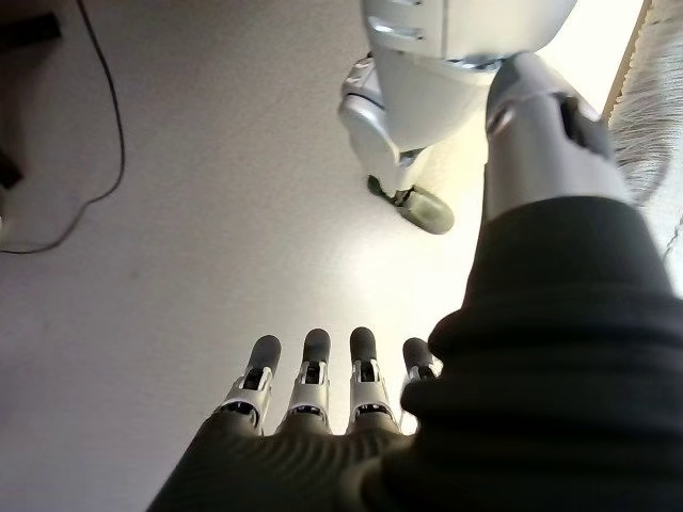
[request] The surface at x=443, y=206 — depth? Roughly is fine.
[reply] 55 centimeters
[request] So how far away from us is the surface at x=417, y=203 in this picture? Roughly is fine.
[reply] 56 centimeters
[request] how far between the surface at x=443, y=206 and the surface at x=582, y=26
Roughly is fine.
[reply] 32 centimeters
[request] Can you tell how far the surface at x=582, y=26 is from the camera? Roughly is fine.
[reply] 50 centimeters
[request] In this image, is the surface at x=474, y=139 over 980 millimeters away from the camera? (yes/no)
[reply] no
